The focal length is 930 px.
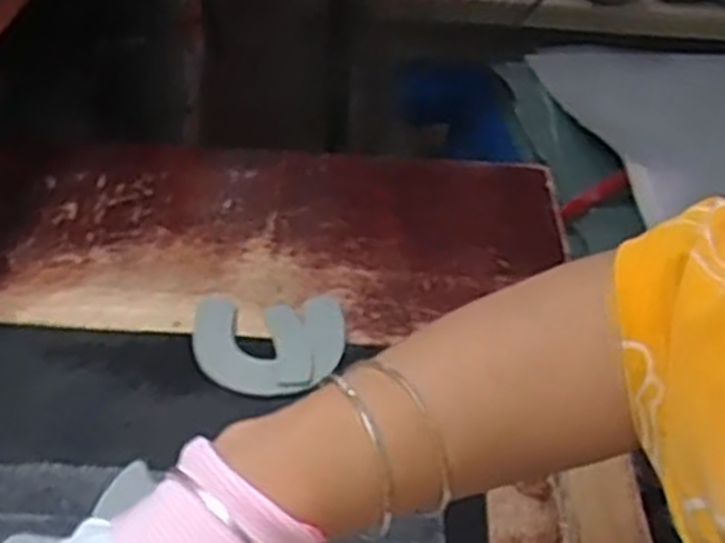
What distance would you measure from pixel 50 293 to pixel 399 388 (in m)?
0.350

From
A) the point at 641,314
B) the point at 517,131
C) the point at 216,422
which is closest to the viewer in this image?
the point at 641,314

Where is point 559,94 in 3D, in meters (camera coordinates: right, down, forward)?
(0.321, -0.289, 1.518)

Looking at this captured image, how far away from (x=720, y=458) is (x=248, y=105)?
1.484 m

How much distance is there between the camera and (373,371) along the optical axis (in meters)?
0.335

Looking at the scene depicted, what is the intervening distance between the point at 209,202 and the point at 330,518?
43.3 cm

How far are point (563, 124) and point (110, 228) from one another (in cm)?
83.0

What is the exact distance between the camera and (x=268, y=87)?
1.682 meters

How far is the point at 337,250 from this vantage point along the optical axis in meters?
0.663

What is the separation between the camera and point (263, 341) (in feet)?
1.869

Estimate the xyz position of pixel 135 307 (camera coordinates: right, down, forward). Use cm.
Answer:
(-14.4, 2.3, 59.6)

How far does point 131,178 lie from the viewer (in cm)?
73.2

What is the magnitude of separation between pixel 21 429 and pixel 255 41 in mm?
1209

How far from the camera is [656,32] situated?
169.8cm

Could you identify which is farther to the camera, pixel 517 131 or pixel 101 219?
pixel 517 131

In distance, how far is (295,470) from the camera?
307 millimetres

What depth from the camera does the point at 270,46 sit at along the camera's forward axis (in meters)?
1.640

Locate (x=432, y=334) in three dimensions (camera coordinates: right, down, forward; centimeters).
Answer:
(2.6, 2.3, 34.3)

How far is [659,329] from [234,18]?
1.407 m

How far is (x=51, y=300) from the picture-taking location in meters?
0.598

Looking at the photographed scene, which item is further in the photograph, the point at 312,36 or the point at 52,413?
the point at 312,36

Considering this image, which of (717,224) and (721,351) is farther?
(717,224)

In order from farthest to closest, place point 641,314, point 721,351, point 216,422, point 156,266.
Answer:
point 156,266 → point 216,422 → point 641,314 → point 721,351
